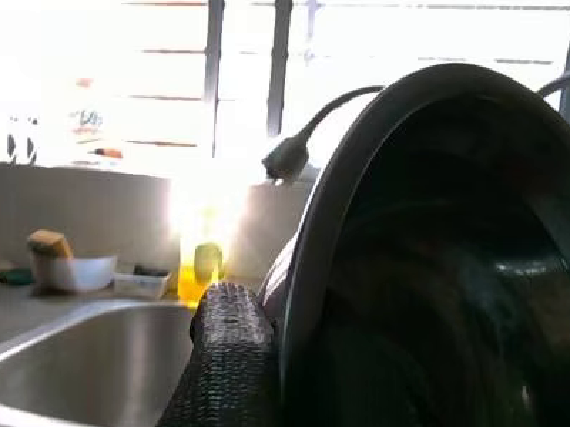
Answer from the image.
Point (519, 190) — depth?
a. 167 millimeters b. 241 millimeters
a.

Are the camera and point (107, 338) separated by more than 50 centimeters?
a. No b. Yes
b.

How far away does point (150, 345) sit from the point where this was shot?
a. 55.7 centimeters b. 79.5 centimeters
b.

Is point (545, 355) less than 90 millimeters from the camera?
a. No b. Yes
a.

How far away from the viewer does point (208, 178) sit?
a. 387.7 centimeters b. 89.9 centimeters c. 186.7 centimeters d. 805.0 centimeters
b.

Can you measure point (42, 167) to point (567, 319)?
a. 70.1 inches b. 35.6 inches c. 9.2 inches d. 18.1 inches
b.

